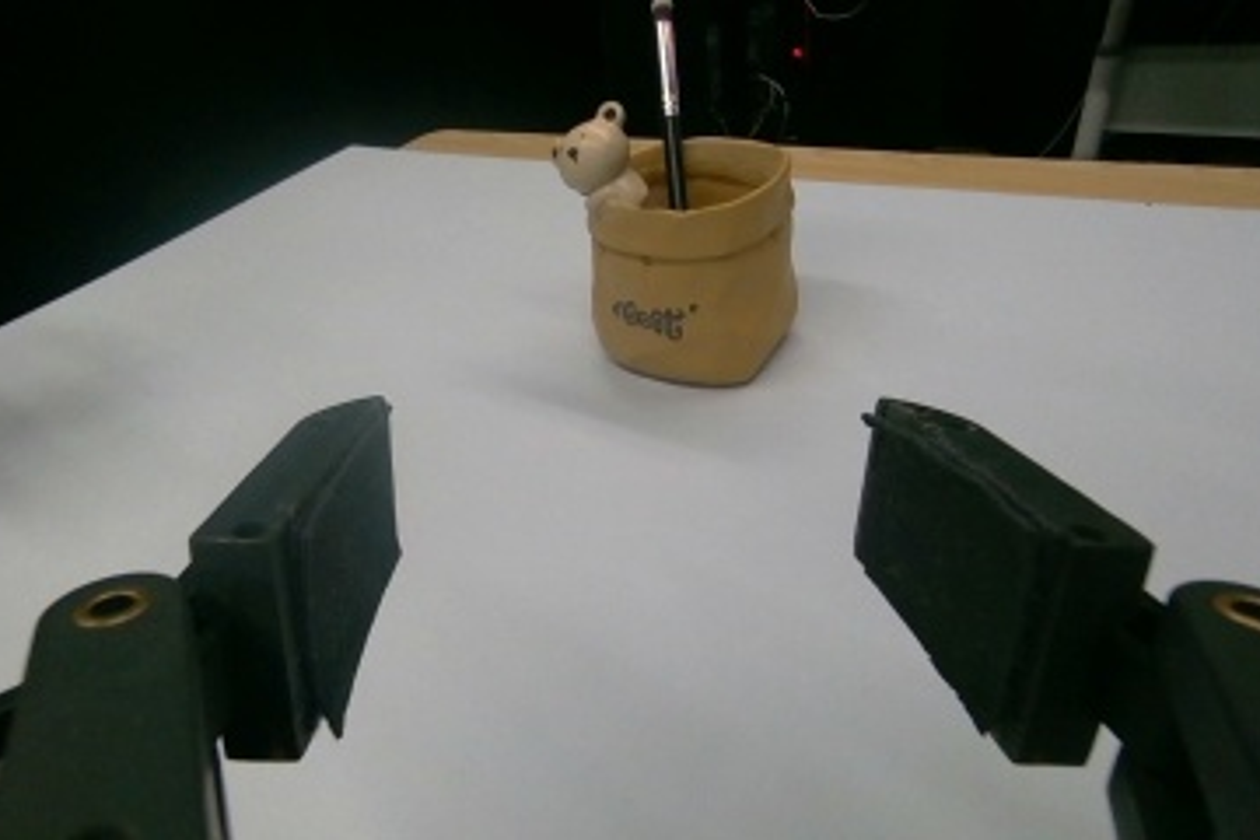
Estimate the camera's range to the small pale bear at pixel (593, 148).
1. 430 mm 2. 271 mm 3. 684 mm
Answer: 2
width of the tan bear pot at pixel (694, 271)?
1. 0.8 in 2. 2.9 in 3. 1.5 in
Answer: 2
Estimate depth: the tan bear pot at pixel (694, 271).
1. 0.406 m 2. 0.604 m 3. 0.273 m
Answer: 3
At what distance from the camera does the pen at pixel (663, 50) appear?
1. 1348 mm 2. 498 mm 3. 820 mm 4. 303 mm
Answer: 4
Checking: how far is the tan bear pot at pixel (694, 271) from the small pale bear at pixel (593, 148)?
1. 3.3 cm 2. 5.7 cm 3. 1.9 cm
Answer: 2
